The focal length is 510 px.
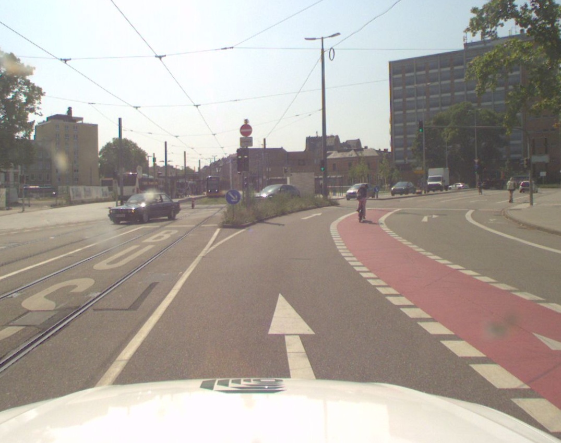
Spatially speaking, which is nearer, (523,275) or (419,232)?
(523,275)

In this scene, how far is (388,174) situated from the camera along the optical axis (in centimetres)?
7861

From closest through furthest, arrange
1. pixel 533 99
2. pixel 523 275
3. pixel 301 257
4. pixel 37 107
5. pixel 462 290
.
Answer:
1. pixel 462 290
2. pixel 523 275
3. pixel 301 257
4. pixel 533 99
5. pixel 37 107

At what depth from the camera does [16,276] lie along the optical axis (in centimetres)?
844

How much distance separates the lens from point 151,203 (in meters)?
22.9

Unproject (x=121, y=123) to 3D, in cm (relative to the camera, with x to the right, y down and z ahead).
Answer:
(-1316, -790, 3985)

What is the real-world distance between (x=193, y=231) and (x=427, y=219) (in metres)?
11.2

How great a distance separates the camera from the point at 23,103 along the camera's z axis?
67402 millimetres

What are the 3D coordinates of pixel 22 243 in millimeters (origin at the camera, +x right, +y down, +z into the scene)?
(-7385, 634, 13798)

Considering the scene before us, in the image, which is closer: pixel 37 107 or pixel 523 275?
pixel 523 275

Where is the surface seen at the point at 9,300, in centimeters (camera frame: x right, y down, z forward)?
(-367, 105, 655)

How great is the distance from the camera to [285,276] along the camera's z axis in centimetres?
859

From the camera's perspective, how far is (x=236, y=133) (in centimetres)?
2349

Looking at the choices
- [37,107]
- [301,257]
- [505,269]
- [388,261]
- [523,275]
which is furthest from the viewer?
[37,107]

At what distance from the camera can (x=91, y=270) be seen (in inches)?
355

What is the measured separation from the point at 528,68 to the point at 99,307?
30.1 metres

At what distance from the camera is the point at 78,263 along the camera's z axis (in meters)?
9.90

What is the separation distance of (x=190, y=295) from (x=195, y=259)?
354 cm

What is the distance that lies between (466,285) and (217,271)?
13.1 ft

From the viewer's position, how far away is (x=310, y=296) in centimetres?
705

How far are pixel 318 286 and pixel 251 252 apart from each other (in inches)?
175

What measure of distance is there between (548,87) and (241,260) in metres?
23.1

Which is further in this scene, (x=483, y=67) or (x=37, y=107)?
(x=37, y=107)
